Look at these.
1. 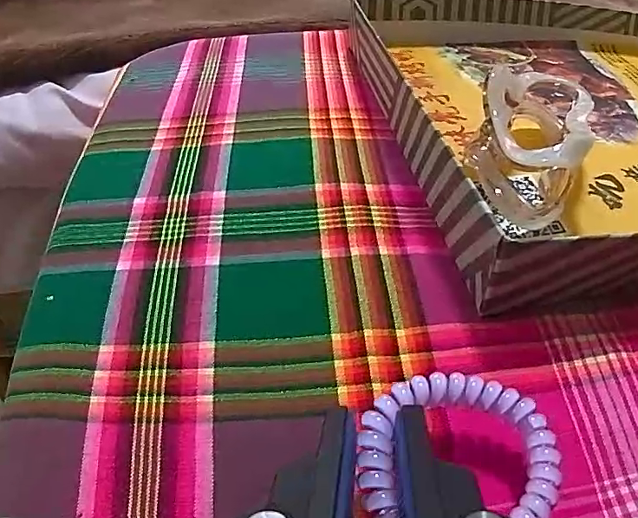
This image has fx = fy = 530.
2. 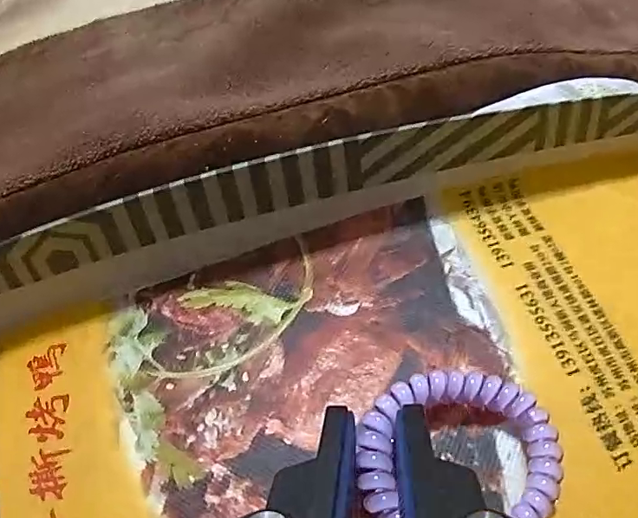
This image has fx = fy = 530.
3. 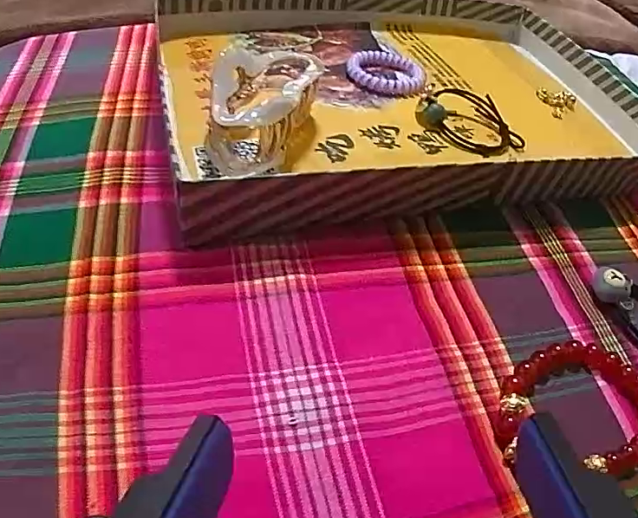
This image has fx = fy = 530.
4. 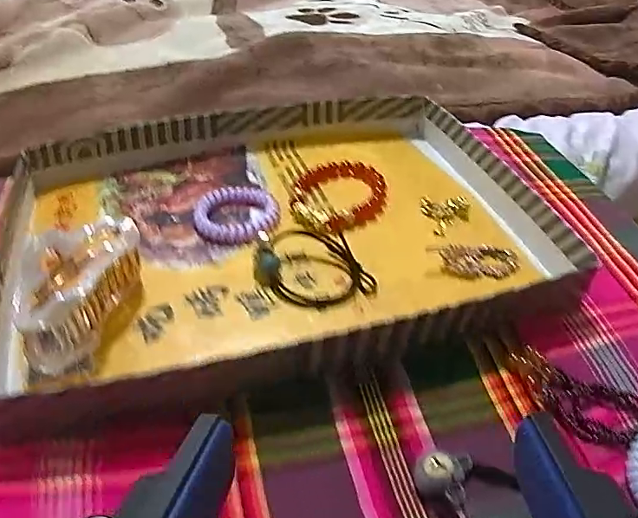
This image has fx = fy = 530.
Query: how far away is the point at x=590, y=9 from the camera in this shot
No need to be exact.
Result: Around 99 centimeters
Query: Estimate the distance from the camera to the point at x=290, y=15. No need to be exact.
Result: Around 95 centimeters
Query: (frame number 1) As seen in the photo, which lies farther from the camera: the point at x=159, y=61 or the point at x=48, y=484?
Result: The point at x=159, y=61
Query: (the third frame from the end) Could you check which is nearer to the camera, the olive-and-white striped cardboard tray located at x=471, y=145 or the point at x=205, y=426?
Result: The point at x=205, y=426
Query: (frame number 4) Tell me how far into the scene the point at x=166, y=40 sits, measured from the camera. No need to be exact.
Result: Around 77 centimeters
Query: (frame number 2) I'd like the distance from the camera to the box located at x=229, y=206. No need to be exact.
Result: Around 17 centimeters
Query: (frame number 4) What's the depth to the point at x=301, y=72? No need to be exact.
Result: Around 70 centimeters
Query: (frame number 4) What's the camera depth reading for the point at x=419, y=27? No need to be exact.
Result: Around 93 centimeters
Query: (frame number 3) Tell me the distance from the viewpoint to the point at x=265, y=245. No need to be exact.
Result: Around 23 centimeters
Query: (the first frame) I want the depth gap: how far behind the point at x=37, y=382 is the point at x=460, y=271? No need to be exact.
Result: Around 3 centimeters
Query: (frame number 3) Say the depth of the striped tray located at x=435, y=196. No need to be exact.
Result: Around 24 centimeters
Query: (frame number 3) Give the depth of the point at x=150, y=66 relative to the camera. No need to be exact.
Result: Around 33 centimeters
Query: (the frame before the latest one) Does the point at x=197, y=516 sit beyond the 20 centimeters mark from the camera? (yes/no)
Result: No
